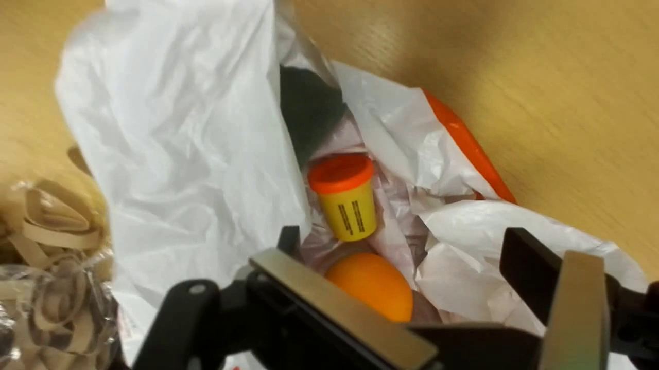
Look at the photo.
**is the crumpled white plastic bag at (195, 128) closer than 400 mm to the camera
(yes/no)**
Yes

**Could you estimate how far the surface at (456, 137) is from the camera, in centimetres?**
23.9 cm

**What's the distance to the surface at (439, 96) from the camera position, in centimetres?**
29.6 cm

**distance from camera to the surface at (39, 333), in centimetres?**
27.9 cm

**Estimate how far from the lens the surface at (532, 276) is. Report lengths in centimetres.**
13.9 cm

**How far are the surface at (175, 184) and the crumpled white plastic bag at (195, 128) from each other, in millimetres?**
33 mm

